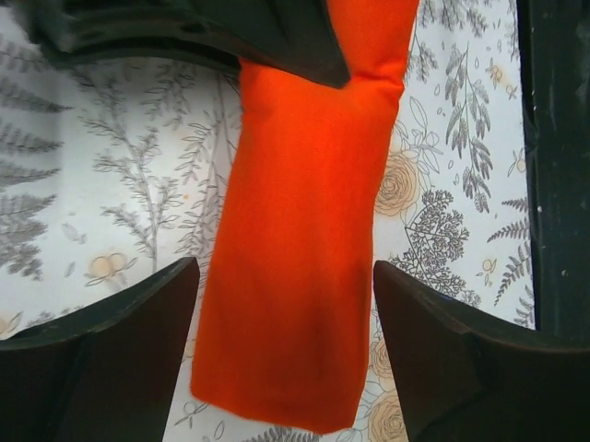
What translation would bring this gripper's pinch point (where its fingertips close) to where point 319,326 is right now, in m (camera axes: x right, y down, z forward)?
(0.015, 0.024, 0.001)

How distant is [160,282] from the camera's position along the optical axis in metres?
0.112

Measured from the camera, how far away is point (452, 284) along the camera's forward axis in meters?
0.231

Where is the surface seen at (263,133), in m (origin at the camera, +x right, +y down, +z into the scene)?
(-0.010, -0.038, 0.152)

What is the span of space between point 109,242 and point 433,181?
19.0 cm

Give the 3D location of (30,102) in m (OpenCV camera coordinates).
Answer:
(-0.120, -0.057, 0.167)

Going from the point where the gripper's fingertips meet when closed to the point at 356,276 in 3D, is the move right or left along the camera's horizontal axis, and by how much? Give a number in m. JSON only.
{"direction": "right", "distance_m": 0.031}

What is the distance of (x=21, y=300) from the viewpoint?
6.58 inches

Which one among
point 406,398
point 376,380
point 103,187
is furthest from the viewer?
point 376,380

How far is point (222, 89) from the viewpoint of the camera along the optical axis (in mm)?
191

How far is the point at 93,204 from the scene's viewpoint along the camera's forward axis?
0.175m

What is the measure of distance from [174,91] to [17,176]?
84mm

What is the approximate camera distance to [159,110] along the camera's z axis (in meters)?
0.183

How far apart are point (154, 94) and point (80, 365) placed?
0.150 m

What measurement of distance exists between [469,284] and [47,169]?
25.0cm

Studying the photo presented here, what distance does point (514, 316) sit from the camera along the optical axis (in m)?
0.245

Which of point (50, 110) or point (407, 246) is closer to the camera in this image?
point (50, 110)

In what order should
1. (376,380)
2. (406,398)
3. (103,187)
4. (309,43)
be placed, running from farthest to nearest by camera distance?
(376,380), (103,187), (309,43), (406,398)

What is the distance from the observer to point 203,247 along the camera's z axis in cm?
18.9

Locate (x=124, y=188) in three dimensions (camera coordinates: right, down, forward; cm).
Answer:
(-8.1, -1.8, 17.9)

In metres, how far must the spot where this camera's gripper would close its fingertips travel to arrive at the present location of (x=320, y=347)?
0.037

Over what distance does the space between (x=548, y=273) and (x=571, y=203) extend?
54 mm

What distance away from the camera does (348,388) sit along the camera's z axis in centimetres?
15.4

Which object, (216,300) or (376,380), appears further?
(376,380)

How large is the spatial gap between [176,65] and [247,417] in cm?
17.3

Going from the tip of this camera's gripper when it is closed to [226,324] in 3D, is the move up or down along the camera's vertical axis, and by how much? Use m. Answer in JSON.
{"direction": "down", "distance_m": 0.025}

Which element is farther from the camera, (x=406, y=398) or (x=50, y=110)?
(x=50, y=110)
